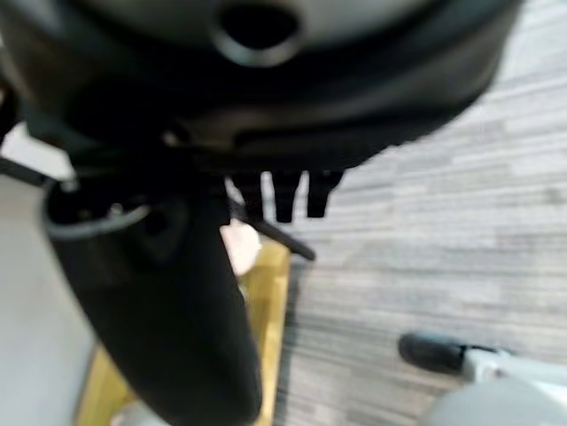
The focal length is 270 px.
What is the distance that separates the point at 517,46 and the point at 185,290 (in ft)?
2.807

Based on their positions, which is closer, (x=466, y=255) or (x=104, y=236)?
(x=104, y=236)

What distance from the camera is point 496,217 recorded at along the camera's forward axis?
1.679 ft

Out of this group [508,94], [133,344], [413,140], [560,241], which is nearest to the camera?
[413,140]

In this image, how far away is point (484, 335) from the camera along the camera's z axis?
0.469 meters

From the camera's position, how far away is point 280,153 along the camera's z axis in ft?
0.206

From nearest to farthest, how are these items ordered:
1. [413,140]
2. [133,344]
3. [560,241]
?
[413,140]
[133,344]
[560,241]

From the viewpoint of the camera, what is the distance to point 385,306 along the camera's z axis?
0.567 meters

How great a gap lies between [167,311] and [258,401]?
0.077 meters

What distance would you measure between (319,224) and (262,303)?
0.254 meters

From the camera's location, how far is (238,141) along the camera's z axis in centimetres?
5.9

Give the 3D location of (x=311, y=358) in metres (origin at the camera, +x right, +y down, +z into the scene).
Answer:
(0.066, 0.321, 0.615)

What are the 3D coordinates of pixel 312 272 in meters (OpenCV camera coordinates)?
(0.076, 0.133, 0.682)

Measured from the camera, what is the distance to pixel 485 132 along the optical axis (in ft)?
1.866

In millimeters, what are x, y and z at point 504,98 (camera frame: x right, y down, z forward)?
(477, -261, 572)

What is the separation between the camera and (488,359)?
0.256 m

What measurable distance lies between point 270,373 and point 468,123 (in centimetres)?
68.7

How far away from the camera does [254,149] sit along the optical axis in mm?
62

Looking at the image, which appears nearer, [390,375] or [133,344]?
[133,344]

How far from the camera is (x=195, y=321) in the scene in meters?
0.089

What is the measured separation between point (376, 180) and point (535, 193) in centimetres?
29.5

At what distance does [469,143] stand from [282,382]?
68.9cm
